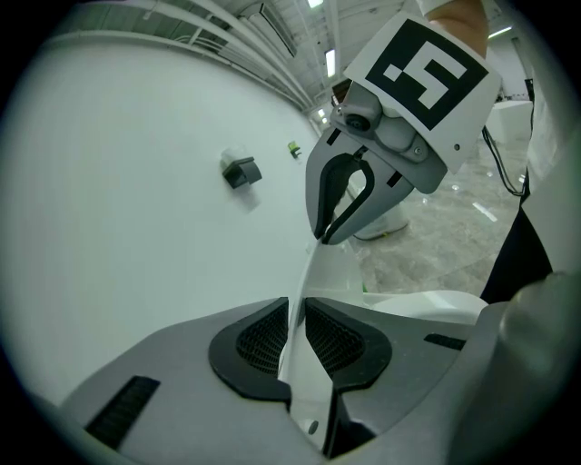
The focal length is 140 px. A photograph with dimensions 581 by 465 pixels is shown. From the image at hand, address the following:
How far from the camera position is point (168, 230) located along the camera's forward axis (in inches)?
14.26

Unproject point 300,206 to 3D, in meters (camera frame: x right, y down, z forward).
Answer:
(0.070, -0.225, 1.255)

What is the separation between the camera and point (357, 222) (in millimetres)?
115

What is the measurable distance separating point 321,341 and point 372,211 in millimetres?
112

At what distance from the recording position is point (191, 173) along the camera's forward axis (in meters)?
0.48

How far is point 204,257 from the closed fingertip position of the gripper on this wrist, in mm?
471

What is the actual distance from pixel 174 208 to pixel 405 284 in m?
1.29

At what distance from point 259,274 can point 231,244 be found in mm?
190

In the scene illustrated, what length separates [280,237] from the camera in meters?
0.85

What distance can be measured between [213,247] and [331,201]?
500mm

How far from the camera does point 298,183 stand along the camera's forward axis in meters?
1.39

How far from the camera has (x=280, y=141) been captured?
1.42 m

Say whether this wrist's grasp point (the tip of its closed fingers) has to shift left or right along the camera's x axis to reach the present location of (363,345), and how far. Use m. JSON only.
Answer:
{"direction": "right", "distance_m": 0.026}

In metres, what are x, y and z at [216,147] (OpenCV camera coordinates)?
(-0.424, -0.461, 0.632)

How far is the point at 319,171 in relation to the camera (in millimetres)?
121

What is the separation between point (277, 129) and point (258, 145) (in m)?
0.75

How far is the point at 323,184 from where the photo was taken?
12.7 cm

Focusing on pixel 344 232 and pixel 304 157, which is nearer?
pixel 344 232

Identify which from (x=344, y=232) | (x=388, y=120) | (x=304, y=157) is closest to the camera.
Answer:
(x=388, y=120)

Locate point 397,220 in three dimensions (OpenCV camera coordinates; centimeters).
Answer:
(96.1, -9.9, 109.4)

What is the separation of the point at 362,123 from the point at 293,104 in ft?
16.08

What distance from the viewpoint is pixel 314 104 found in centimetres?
399.0

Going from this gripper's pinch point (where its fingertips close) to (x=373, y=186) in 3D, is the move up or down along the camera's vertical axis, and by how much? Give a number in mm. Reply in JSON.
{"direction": "up", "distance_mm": 89}

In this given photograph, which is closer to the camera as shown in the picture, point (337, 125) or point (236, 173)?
point (337, 125)

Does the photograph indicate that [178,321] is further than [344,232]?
Yes

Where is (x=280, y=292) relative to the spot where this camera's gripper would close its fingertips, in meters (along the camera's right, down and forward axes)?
(-0.074, 0.276, 0.580)

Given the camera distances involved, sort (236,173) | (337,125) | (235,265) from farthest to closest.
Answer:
(236,173) > (235,265) > (337,125)
